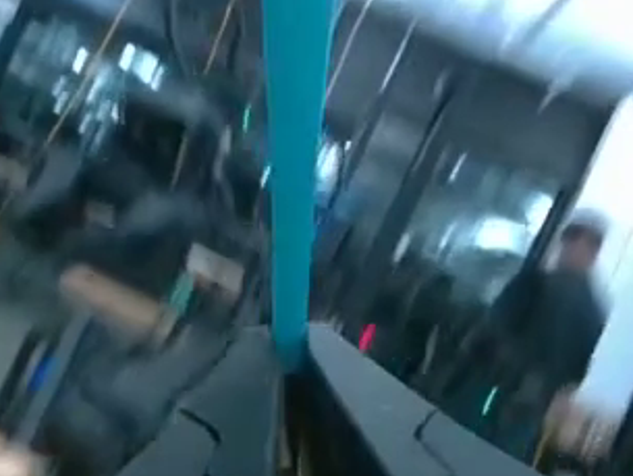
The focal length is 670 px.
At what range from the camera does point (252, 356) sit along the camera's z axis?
0.299 ft

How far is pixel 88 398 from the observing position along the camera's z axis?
0.522 metres

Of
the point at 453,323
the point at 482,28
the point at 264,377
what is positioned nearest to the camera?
the point at 264,377

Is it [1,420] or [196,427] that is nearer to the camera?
[196,427]

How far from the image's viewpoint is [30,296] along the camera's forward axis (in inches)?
160.55

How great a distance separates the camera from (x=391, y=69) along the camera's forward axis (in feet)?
13.992

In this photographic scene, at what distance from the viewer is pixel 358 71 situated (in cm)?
426.5

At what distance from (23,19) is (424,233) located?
2.971 m

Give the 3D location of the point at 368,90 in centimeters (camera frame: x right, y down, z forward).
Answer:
(30.6, -91.8, 427.0)

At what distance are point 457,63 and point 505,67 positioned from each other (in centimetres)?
27.7

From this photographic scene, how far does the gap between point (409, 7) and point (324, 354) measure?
4387 mm

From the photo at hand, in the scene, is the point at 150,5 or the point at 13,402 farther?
the point at 150,5

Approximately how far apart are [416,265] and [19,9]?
10.121ft

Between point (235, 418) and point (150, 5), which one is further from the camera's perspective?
point (150, 5)

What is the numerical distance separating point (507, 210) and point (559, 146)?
0.476 m

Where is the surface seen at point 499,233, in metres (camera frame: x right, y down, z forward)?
(1.038, -0.024, 4.066)

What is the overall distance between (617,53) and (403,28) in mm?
1191

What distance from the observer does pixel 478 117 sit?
13.626 feet

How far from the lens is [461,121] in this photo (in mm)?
4108

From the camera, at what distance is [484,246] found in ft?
13.350

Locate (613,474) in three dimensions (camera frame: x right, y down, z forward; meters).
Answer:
(0.209, 0.169, 0.507)

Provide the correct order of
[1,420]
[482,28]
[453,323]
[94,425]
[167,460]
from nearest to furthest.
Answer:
[167,460], [94,425], [1,420], [453,323], [482,28]

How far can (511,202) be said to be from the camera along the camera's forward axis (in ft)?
13.393
